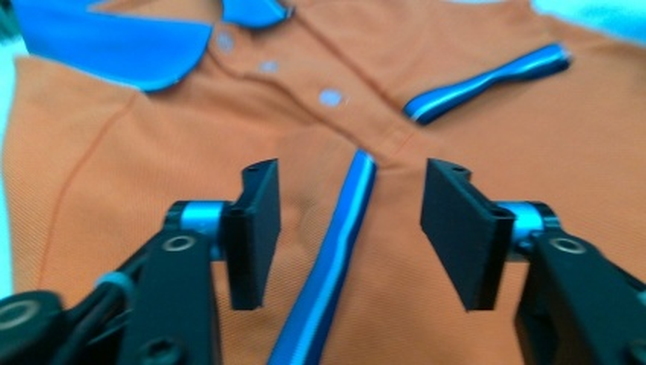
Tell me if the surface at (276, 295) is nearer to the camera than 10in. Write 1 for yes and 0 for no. 1
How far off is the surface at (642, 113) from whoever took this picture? 207mm
